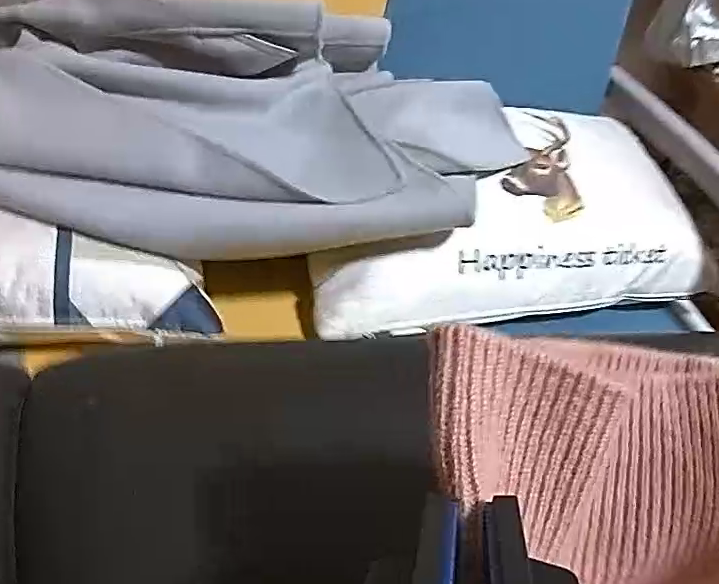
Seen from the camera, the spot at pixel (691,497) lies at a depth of 6.0 inches.
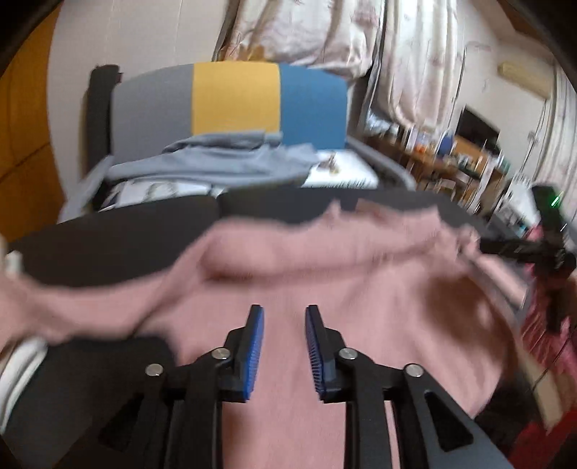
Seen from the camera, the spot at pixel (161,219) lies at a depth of 14.3 inches.
